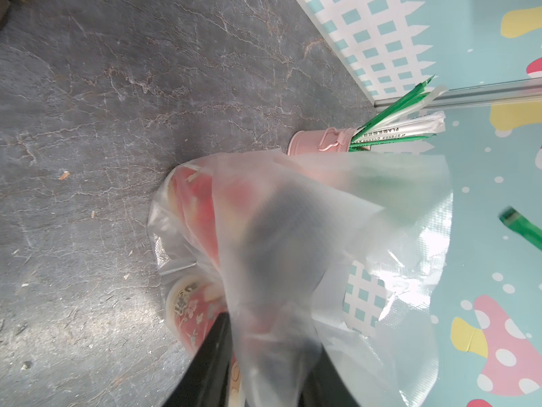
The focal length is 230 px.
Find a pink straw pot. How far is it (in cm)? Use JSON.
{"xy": [331, 140], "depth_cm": 36.0}
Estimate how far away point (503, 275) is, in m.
0.523
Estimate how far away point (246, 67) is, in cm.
32.5
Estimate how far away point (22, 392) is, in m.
0.197
